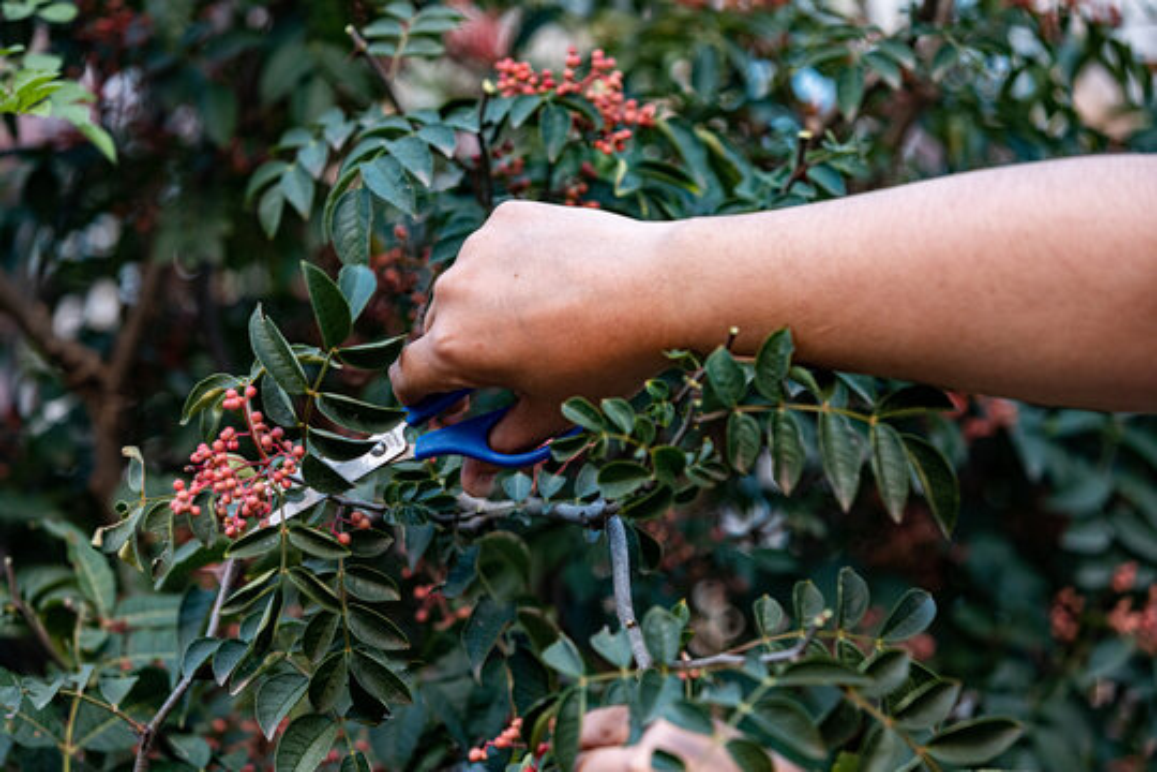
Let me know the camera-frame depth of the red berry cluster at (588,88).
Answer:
approx. 92.7 cm
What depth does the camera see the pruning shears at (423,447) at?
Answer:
approx. 74.0 cm
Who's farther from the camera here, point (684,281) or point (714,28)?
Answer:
point (714,28)
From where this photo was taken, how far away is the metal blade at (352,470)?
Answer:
approx. 74.5 cm
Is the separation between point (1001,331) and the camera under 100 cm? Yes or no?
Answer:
yes
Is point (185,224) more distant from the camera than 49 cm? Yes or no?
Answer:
yes
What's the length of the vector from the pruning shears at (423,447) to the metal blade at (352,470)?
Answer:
approx. 3.1 cm
